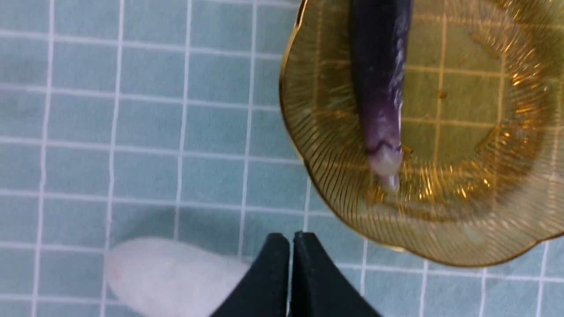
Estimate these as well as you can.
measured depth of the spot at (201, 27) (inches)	11.5
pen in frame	N
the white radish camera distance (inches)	10.0
